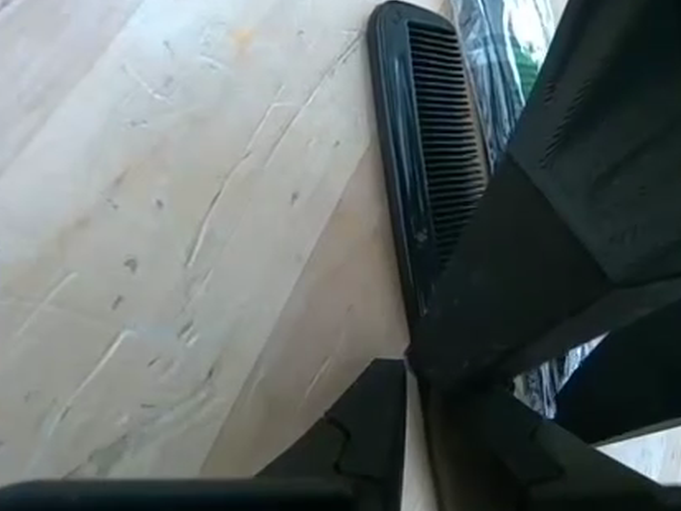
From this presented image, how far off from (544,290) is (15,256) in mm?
71

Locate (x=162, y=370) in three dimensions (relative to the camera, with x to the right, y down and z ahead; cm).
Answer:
(-2.7, 1.7, 8.1)

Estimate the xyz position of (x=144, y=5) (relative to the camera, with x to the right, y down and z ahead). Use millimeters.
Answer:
(-29, -38, 83)

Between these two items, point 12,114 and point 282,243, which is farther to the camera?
point 282,243

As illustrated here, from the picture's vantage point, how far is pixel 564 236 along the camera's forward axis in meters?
0.069

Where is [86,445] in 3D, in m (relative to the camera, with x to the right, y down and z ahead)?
(-0.036, 0.027, 0.075)

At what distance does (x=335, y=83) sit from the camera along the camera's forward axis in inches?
4.05

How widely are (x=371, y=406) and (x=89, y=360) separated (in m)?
0.040

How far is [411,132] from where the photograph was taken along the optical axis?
11.1cm

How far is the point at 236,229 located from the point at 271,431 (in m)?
0.034

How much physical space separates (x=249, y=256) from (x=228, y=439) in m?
0.030

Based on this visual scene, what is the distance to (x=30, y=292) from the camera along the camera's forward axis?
0.072 meters

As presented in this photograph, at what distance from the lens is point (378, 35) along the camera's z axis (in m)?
0.109

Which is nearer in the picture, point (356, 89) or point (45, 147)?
point (45, 147)

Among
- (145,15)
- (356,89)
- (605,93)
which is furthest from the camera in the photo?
(356,89)

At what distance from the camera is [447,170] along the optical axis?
116 millimetres

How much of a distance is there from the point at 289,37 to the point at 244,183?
0.095ft

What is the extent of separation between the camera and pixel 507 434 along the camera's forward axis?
6.8 cm

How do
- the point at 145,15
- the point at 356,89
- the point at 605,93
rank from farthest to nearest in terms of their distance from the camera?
the point at 356,89 > the point at 145,15 > the point at 605,93

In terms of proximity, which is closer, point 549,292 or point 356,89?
point 549,292

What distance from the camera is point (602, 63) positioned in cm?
6.0

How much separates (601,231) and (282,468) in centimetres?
4.8

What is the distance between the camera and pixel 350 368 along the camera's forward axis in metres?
0.100
